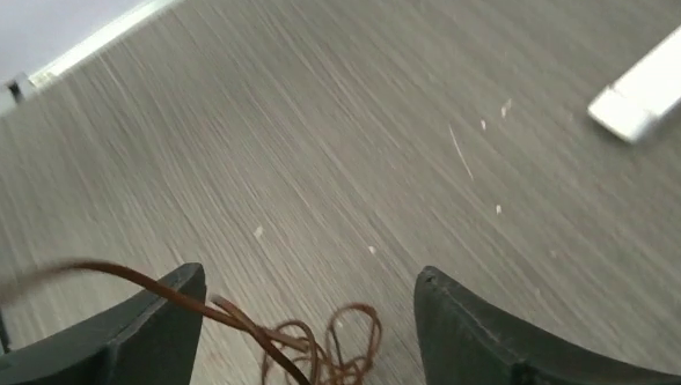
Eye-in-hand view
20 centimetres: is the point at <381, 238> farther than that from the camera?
yes
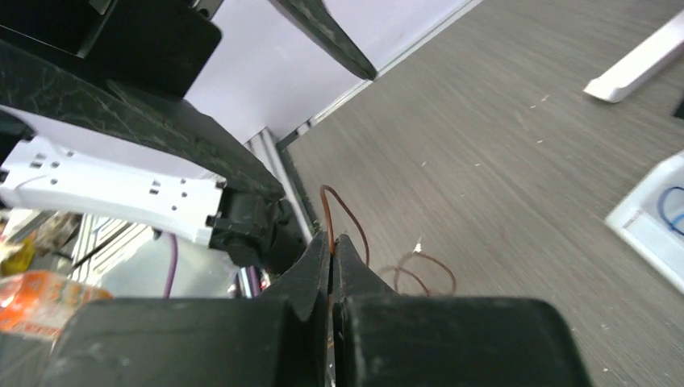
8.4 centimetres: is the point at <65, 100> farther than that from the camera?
yes
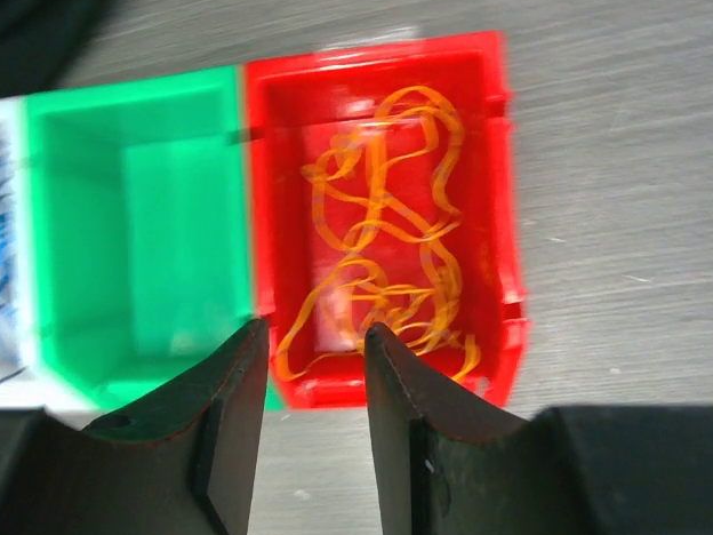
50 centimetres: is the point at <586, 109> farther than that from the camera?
no
